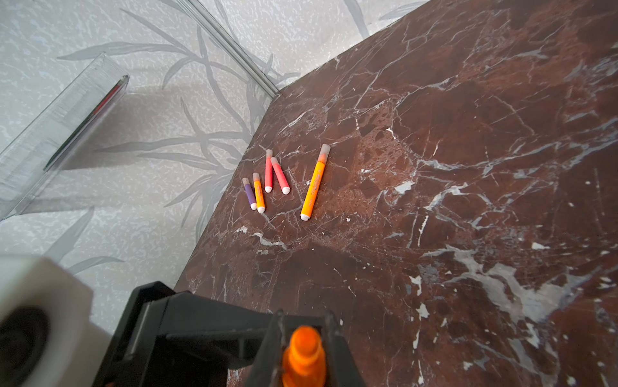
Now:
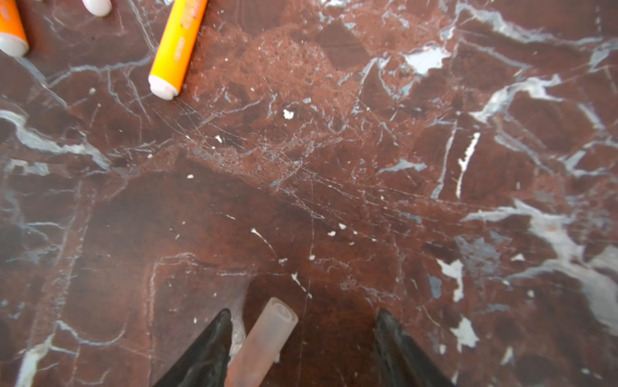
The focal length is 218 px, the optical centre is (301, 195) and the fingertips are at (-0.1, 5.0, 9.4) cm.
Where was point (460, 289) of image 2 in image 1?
[420, 289]
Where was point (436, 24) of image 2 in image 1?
[408, 171]
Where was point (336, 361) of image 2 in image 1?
[365, 324]
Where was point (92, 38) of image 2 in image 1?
[283, 202]
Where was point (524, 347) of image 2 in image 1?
[452, 317]
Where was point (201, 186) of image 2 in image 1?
[316, 252]
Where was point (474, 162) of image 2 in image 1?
[425, 229]
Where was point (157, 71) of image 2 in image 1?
[303, 210]
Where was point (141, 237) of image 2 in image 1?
[295, 274]
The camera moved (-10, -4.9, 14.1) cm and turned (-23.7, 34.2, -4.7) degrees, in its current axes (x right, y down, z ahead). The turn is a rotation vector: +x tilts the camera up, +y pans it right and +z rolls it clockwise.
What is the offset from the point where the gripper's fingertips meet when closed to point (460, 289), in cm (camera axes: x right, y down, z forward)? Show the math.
In image 1: (420, 289)
Lens distortion: small
Without the rotation = (420, 289) rotated by (23.7, -34.2, 4.7) degrees = (272, 190)
Disparity in x = 272 − 460 = -188 px
Pixels from centre = 272 − 301 = -29 px
Depth = (focal length × move right − pixels from centre × move ahead) ÷ disparity = (218 × (-10) − (-29) × 14.1) ÷ (-188) = (-2180 − (-408.9)) ÷ (-188) = -1771.1 ÷ (-188) = 9.4 cm
Right of the camera ≈ 6.9 cm
Down from the camera ≈ 3.8 cm
Offset = (right, down, depth) − fingertips = (6.9, 3.8, 9.4) − (-0.1, 5.0, 9.4) = (7.0, -1.2, 0.0) cm
Between the fingers? no
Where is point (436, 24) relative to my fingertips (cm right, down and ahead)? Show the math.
In image 1: (408, 171)
Lens distortion: small
Without the rotation = (408, 171) rotated by (23.7, -34.2, 4.7) degrees = (278, 79)
Disparity in x = 278 − 436 = -158 px
Pixels from centre = 278 − 301 = -23 px
Depth = (focal length × move right − pixels from centre × move ahead) ÷ disparity = (218 × (-10) − (-23) × 14.1) ÷ (-158) = (-2180 − (-324.3)) ÷ (-158) = -1855.7 ÷ (-158) = 11.7 cm
Right of the camera ≈ 7.3 cm
Down from the camera ≈ -8.5 cm
Offset = (right, down, depth) − fingertips = (7.3, -8.5, 11.7) − (-0.1, 5.0, 9.4) = (7.4, -13.5, 2.3) cm
Between the fingers? no
